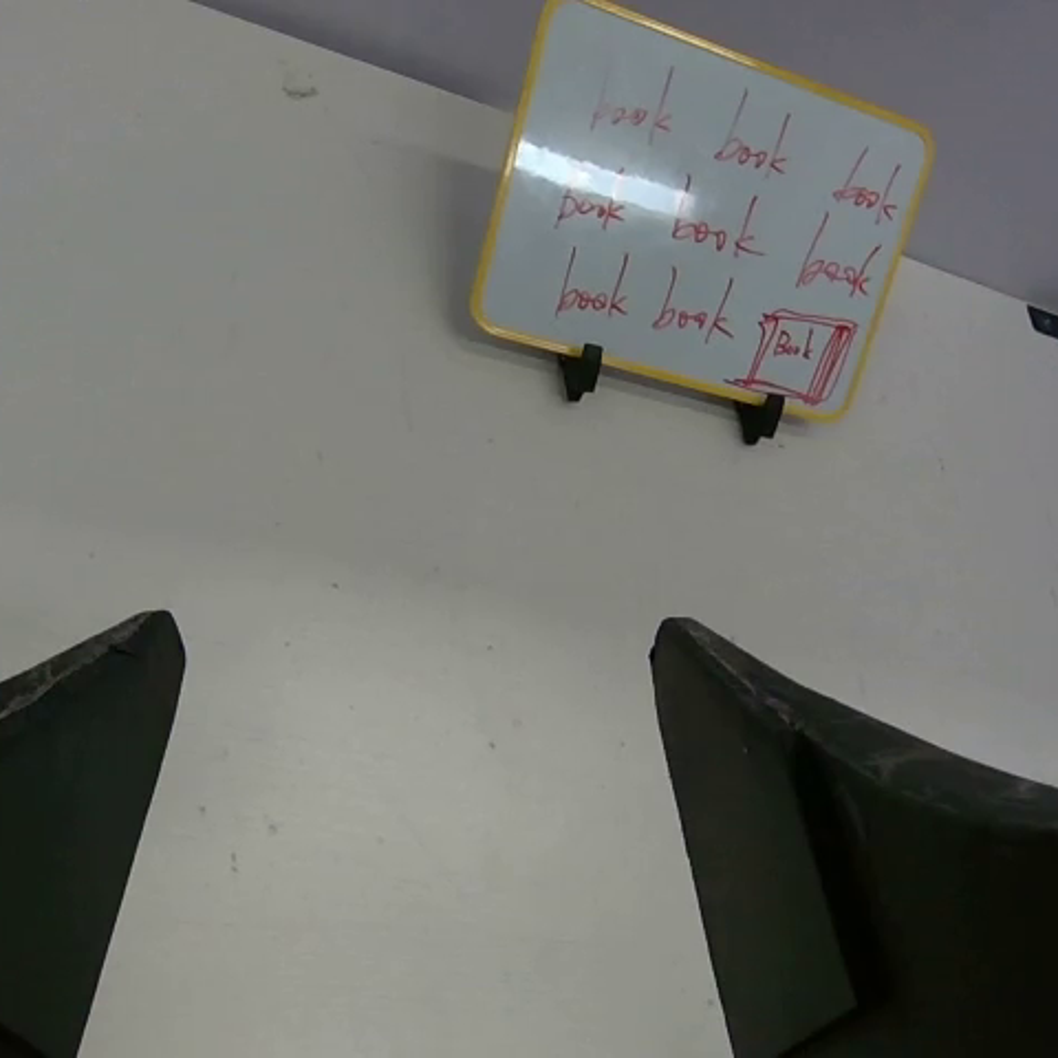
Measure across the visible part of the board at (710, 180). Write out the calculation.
Physical size ≈ 20.8 cm
Endpoints: (658, 377), (744, 58)
Size in pixels = √((744 − 658)² + (377 − 58)²) = 330 px
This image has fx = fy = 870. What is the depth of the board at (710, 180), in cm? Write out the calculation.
Depth = focal length × physical size / size in pixels = 870 × 20.8 / 330 = 54.8 cm
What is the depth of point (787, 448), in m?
0.65
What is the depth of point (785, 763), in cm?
9.1
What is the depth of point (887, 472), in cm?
67.0
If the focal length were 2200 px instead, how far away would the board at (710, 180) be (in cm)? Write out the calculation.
Depth = focal length × physical size / size in pixels = 2200 × 20.8 / 330 = 138.7 cm
